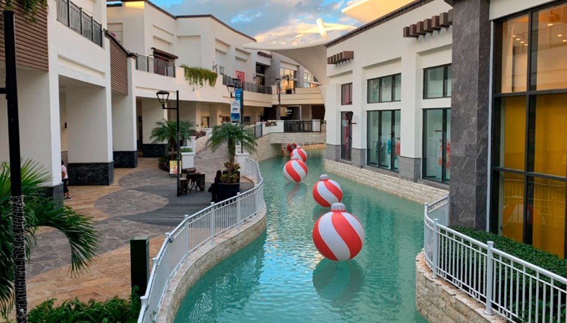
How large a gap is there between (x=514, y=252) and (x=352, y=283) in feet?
12.3

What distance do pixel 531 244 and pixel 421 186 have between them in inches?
427

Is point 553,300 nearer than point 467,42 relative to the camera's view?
Yes

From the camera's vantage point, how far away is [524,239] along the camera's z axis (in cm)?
926

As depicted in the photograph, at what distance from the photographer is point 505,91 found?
9594 mm

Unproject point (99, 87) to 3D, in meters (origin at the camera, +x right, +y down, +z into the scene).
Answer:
(-7.23, -2.91, 20.80)

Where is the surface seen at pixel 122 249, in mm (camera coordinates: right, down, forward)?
(-3395, 1841, 11165)

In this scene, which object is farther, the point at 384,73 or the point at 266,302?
the point at 384,73

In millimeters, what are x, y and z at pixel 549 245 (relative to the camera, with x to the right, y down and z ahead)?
(4372, 1382, 8785)

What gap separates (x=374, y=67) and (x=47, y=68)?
14.8 meters

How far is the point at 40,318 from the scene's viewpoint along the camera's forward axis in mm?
6781

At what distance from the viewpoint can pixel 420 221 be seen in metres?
16.7

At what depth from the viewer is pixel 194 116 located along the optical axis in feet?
138

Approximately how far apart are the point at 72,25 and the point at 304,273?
11699 mm

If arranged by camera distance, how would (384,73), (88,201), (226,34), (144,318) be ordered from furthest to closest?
(226,34) > (384,73) > (88,201) > (144,318)

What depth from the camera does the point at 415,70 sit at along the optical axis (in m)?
20.4

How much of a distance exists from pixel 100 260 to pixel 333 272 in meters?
4.82

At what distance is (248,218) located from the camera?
13971 millimetres

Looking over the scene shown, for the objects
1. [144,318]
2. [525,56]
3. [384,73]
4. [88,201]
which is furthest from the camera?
[384,73]

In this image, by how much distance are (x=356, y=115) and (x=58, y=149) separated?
1515 cm

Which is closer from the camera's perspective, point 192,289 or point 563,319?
point 563,319

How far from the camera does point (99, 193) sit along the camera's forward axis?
1899 cm

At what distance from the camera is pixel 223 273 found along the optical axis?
11.3 m
